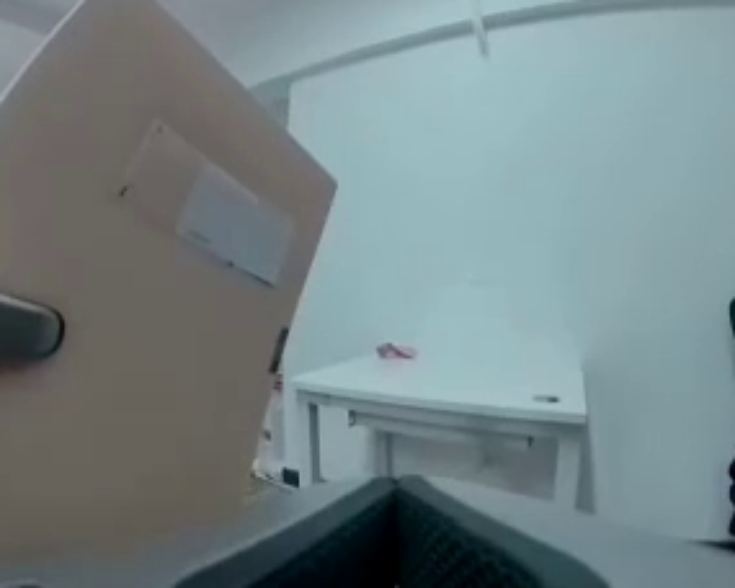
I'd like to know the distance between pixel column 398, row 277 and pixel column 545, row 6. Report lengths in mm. 1269 millimeters or so.
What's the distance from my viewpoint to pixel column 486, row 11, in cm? Close to 135.3 centimeters.
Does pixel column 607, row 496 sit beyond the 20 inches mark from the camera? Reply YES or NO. YES.
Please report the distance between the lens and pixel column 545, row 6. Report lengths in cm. 123.4 centimeters from the camera.
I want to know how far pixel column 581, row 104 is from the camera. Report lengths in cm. Roughly 123.3 centimeters.
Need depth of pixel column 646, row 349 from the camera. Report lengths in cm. The camera is 113.7 centimeters from pixel column 646, row 349.
